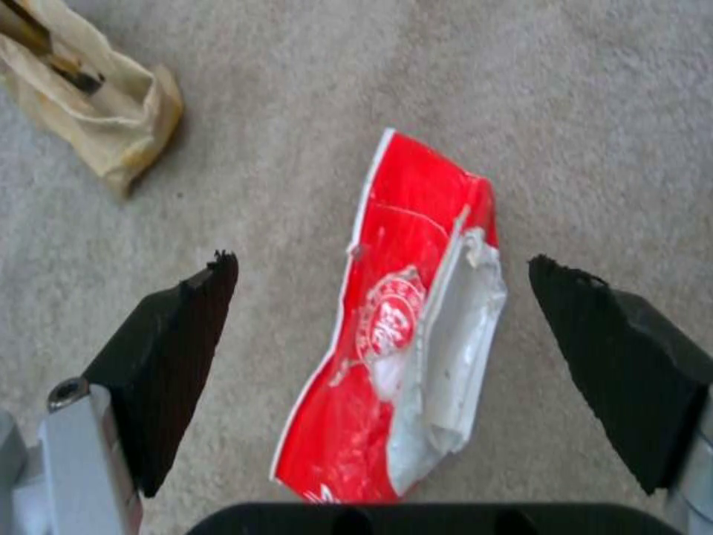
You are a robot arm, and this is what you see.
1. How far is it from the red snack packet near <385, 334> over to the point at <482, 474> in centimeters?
About 8.5 cm apart.
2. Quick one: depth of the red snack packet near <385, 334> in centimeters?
It's roughly 18.3 cm from the lens.
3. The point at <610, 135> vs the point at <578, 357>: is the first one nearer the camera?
no
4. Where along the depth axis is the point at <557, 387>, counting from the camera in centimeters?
It's roughly 19.9 cm from the lens.
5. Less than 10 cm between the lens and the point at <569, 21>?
no
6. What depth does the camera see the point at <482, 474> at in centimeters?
Roughly 20.1 cm.
